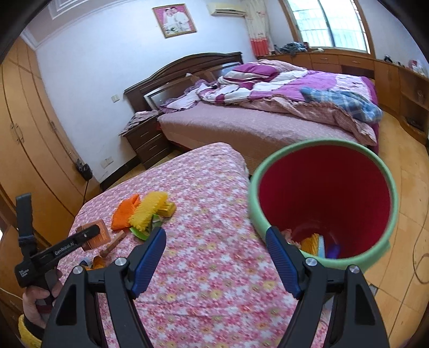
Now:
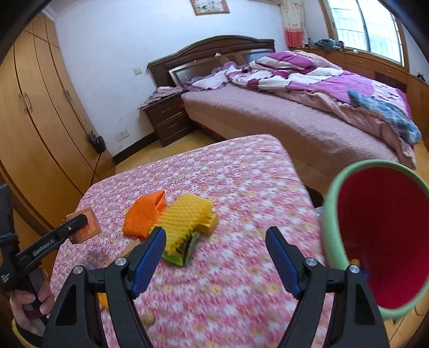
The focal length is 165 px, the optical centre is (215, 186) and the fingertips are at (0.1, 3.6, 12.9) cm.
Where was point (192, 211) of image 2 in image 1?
[155, 202]
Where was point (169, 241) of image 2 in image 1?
[139, 222]
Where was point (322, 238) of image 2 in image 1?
[249, 207]
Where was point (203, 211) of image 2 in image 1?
[162, 200]
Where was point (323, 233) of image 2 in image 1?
[248, 202]
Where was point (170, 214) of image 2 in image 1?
[141, 206]
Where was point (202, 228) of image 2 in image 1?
[163, 212]
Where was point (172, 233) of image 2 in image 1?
[142, 216]
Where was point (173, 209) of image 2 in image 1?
[143, 203]
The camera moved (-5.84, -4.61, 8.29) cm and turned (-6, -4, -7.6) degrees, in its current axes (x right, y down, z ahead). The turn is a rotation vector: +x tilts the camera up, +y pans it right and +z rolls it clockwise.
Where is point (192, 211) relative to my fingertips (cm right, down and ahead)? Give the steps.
In image 1: (155, 202)
Lens distortion: small
Without the rotation = (155, 202) rotated by (6, 4, 7.6) degrees = (167, 177)
Parallax in y = 177 − 211 = -34 px
Pixels from centre = 177 − 186 = -9 px
Depth = (focal length × move down − pixels from centre × move ahead) / parallax = (165 × (-4.61) − (-9) × 8.29) / (-34) = (-760.65 − (-74.61)) / (-34) = -686.04 / (-34) = 20.2 cm
Right of the camera = (x − centre x) × depth / focal length = (192 − 215) × 20.2 / 165 = -2.8 cm
Down from the camera = (y − centre y) × depth / focal length = (211 − 186) × 20.2 / 165 = 3.1 cm
From the fingertips = (right, down, depth) − fingertips = (-2.8, 3.1, 20.2) − (0.1, 3.6, 12.9) = (-2.9, -0.5, 7.3) cm
If I closed now, would that point be between the fingertips? no
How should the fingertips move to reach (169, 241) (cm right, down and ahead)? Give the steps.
In image 1: (139, 222)
Lens distortion: small
Without the rotation = (139, 222) rotated by (6, 4, 7.6) degrees = (151, 194)
Parallax in y = 194 − 241 = -47 px
Pixels from centre = 194 − 186 = 8 px
Depth = (focal length × move down − pixels from centre × move ahead) / parallax = (165 × (-4.61) − 8 × 8.29) / (-47) = (-760.65 − 66.32) / (-47) = -826.97 / (-47) = 17.6 cm
Right of the camera ≈ -5.2 cm
Down from the camera ≈ 6.4 cm
From the fingertips = (right, down, depth) − fingertips = (-5.2, 6.4, 17.6) − (0.1, 3.6, 12.9) = (-5.3, 2.8, 4.7) cm
If I closed now, would that point be between the fingertips? no
